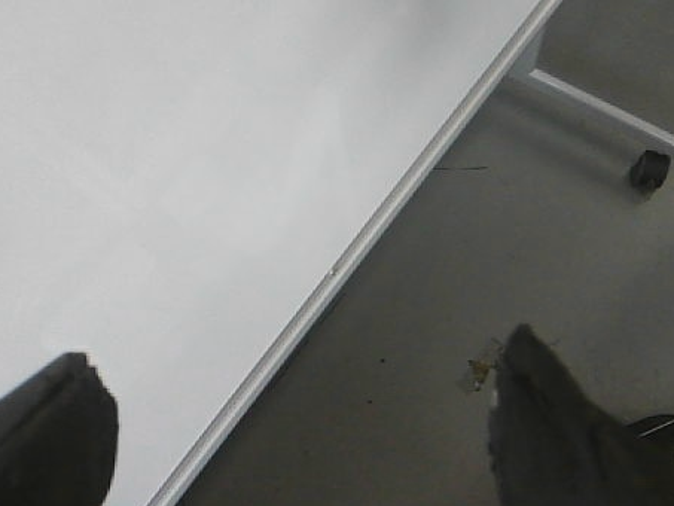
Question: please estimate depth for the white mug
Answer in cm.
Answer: not in view

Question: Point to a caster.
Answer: x=646, y=170

